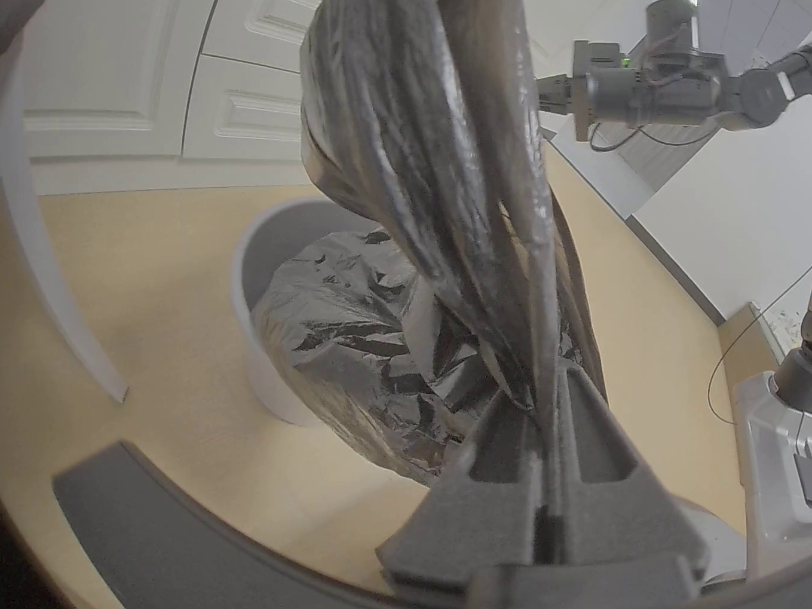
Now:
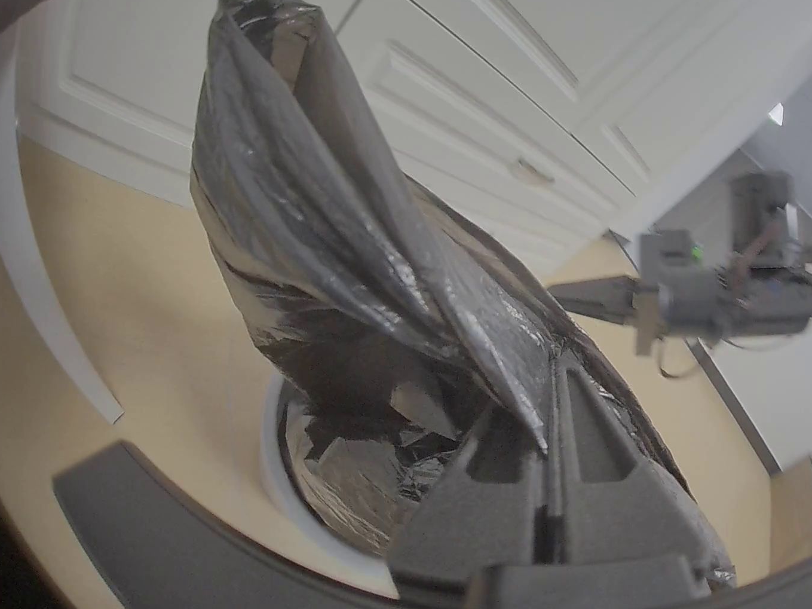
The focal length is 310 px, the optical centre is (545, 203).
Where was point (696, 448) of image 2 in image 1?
[641, 307]
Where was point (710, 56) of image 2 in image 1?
out of view
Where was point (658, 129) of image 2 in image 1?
[548, 11]
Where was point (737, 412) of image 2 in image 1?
[677, 274]
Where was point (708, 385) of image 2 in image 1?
[646, 253]
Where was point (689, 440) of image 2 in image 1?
[633, 301]
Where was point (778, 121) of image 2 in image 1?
[694, 3]
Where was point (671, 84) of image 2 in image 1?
out of view
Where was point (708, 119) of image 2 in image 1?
out of view
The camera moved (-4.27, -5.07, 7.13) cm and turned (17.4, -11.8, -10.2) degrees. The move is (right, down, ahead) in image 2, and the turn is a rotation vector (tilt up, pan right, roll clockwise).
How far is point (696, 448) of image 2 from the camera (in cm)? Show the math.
In image 1: (641, 307)
Lens distortion: too large to triangulate
Depth by eye ~ 101.0 cm
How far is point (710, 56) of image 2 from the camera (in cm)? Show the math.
In image 1: out of view, so can't triangulate
Depth by eye ~ 57.6 cm
